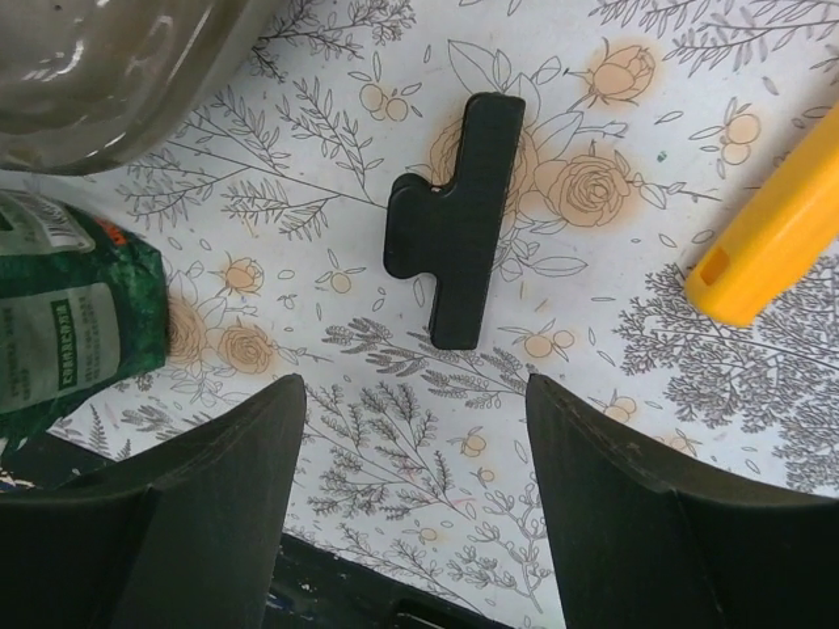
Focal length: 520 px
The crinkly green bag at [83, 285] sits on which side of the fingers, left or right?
left
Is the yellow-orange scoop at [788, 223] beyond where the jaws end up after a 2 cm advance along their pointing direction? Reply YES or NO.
YES
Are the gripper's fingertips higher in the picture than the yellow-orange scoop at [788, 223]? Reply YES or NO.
NO
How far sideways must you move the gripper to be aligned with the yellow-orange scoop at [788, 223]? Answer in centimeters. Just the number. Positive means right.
+11.4
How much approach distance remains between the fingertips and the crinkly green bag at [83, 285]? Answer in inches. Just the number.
2.3
